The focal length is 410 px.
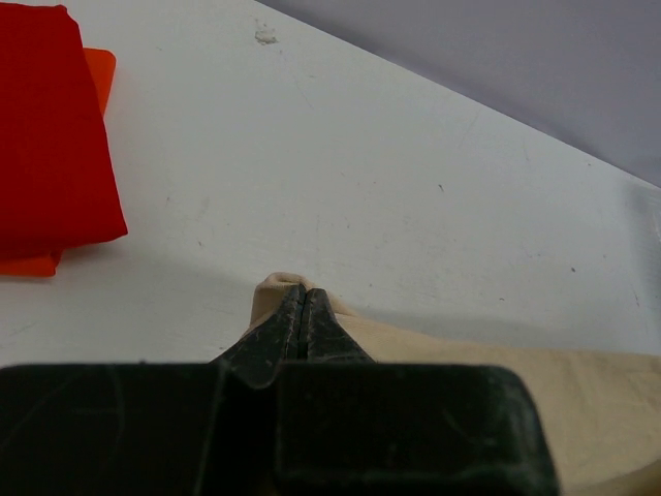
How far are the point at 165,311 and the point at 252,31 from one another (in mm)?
333

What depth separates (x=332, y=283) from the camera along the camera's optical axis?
0.378m

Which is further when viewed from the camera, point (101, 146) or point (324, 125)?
point (324, 125)

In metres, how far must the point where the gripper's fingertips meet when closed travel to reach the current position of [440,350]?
0.185

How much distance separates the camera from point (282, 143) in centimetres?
41.6

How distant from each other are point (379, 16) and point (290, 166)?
0.237 m

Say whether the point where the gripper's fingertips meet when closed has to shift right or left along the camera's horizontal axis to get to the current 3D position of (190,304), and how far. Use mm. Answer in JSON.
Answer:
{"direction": "left", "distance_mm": 101}

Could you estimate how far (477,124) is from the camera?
54.4 centimetres

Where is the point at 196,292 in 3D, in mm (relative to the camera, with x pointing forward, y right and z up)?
(330, -102, -33)

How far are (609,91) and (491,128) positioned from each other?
158 mm

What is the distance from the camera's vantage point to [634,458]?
0.314 m

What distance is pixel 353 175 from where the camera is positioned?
43.4 centimetres

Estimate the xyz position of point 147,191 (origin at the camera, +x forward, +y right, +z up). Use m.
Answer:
(0.345, -0.150, 0.052)

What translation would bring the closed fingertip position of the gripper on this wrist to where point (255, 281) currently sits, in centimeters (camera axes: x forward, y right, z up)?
(20.2, -5.3, -0.9)

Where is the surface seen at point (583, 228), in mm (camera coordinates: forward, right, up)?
(546, 354, 31)

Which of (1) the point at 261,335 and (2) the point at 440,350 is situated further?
(2) the point at 440,350

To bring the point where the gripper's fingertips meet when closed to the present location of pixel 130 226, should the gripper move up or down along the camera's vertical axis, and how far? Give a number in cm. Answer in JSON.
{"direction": "up", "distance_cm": 3.7}

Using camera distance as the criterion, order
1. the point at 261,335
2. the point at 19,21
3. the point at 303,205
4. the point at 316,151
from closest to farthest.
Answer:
the point at 261,335
the point at 19,21
the point at 303,205
the point at 316,151

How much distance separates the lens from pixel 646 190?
642mm

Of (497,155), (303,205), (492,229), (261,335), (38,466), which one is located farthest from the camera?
(497,155)

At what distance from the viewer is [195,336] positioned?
317 millimetres

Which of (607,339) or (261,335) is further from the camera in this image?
(607,339)

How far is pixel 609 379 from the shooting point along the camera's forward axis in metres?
0.330

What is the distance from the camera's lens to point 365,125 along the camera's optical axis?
467 millimetres

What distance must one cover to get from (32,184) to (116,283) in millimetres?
89

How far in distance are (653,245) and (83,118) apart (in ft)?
2.407

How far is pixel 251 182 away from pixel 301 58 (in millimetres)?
186
